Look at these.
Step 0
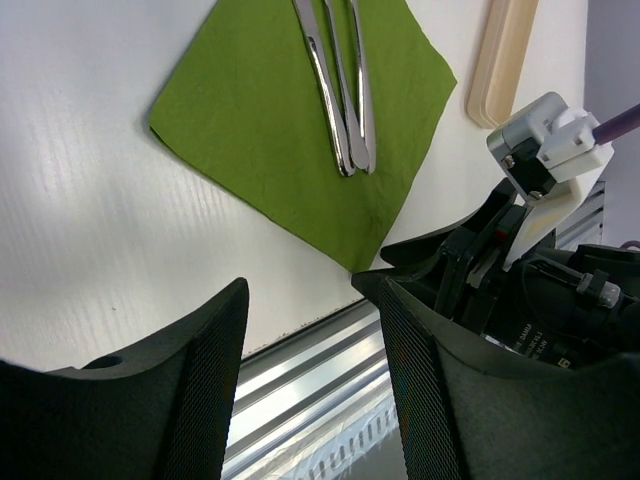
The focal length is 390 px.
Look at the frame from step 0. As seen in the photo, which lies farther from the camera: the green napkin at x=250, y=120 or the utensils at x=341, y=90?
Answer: That's the utensils.
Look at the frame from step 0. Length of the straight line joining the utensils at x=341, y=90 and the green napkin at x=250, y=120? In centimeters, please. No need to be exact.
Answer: Around 8 cm.
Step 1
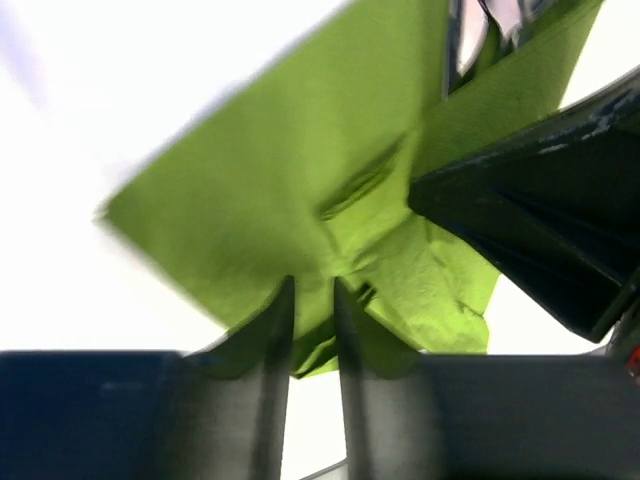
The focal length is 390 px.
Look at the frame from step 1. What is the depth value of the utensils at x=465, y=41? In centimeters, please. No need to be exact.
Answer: 15 cm or so.
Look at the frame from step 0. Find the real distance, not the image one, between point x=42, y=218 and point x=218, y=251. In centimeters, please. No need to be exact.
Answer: I'd say 9 cm.
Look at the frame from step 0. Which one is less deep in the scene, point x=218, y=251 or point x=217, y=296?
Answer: Should be point x=217, y=296.
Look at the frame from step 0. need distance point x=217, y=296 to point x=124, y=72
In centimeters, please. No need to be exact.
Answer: Roughly 13 cm.
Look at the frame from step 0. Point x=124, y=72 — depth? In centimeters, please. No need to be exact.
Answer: That's 19 cm.
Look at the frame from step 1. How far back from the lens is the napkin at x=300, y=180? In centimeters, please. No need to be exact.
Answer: Depth: 14 cm.
